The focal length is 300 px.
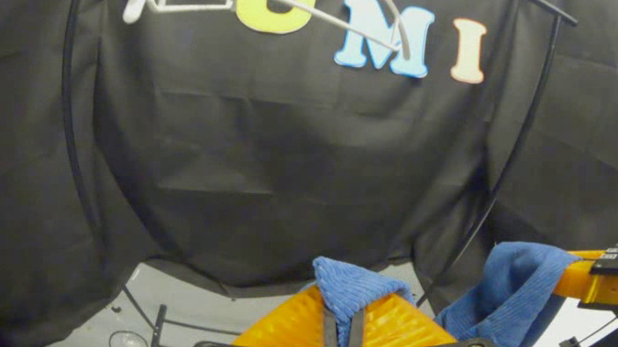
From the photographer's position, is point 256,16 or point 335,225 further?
point 335,225

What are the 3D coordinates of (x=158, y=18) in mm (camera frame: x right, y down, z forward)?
(-555, -583, 792)

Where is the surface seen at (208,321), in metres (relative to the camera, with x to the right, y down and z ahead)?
(-0.381, 0.643, 0.918)

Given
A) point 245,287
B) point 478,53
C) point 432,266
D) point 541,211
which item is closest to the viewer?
point 541,211

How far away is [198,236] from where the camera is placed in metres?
1.104

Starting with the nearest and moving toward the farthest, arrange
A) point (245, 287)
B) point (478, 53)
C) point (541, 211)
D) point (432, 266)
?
point (541, 211), point (478, 53), point (245, 287), point (432, 266)

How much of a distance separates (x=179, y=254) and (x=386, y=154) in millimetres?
999

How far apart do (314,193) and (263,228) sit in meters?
0.256

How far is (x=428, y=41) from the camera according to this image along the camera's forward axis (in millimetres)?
947

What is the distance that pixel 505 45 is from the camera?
3.175 ft

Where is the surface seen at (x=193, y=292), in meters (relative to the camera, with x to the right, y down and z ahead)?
(-0.476, 0.568, 1.042)

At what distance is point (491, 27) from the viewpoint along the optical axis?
93.5 cm

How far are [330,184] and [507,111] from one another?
864 millimetres

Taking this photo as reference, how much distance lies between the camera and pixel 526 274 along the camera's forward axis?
0.542 feet

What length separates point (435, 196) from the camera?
126.9 cm

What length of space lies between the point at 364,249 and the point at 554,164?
2.983 ft

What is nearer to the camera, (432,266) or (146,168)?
(146,168)

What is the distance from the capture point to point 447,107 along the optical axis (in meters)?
1.070

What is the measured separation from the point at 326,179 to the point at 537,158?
84.3 cm

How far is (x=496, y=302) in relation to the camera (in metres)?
0.177

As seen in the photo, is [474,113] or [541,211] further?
[474,113]

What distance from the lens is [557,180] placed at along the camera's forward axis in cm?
77.4

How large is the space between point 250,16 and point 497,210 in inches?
52.72
